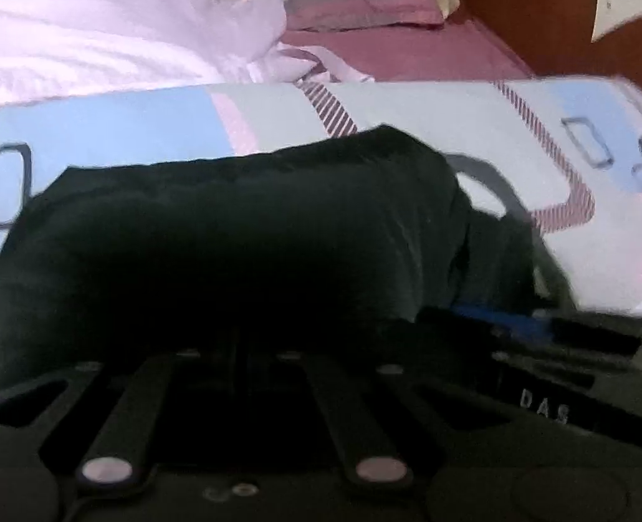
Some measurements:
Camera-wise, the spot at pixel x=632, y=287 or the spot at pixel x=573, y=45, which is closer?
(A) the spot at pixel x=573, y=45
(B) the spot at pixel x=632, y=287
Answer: B
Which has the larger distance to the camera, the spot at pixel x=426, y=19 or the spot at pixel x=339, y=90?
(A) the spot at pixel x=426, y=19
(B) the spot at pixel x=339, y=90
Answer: A
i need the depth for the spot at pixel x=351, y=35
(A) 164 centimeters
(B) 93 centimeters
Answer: B
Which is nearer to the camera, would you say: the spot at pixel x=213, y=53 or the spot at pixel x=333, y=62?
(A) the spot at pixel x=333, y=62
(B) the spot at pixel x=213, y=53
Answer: B
